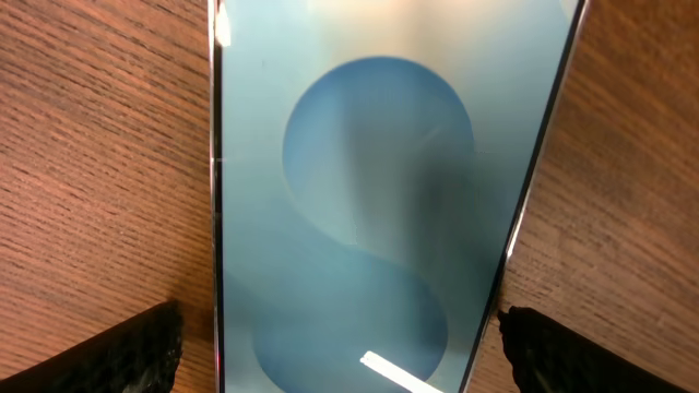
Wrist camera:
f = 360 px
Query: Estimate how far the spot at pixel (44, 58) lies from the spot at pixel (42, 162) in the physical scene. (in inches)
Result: 0.9 inches.
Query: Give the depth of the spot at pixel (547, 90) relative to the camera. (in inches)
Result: 3.1 inches.
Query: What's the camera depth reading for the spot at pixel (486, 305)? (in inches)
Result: 3.9 inches.
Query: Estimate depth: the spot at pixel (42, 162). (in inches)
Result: 3.1 inches.
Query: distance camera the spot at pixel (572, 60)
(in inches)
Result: 3.0 inches.
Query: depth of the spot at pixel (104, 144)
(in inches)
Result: 3.1 inches.
